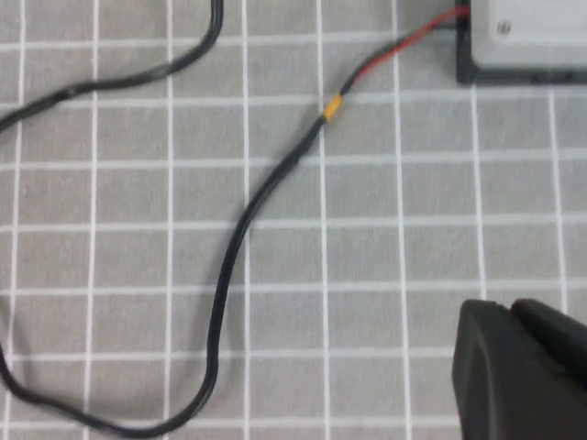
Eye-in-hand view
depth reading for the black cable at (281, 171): 34.8cm
